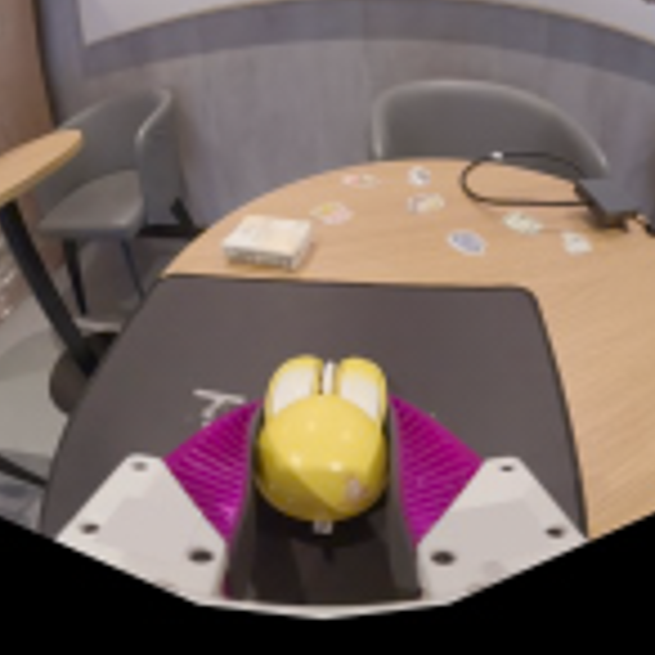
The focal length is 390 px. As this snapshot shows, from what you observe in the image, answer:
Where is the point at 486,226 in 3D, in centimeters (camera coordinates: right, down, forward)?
(15.2, -9.1, 34.2)

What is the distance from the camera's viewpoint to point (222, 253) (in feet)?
1.099

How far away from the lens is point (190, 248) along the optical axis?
0.342 meters

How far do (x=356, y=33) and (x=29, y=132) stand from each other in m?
1.516

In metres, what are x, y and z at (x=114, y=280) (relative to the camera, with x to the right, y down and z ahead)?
(-0.989, -0.187, 1.627)

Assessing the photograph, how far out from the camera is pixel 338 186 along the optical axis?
41.4 centimetres

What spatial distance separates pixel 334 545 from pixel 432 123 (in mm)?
1071

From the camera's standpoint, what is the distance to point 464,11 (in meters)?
0.868

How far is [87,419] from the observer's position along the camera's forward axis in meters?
0.211

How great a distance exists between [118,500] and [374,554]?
12.0 centimetres

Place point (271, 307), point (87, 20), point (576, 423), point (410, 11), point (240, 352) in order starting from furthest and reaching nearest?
point (87, 20) > point (410, 11) > point (271, 307) > point (240, 352) > point (576, 423)

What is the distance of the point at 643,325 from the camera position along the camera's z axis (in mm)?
235

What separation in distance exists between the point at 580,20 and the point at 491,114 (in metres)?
0.532

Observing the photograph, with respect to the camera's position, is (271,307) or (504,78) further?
(504,78)

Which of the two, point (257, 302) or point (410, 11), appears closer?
point (257, 302)

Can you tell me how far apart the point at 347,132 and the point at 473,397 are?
130.1 cm

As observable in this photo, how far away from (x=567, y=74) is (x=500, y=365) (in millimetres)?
1305

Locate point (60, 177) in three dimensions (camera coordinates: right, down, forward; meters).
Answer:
(-1.131, -0.581, 1.277)

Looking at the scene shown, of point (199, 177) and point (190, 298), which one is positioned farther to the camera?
point (199, 177)

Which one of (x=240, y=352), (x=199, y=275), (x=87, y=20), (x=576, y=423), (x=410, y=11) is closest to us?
(x=576, y=423)

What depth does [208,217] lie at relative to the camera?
66.92 inches

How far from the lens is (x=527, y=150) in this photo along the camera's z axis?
941 mm

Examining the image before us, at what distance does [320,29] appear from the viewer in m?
1.010
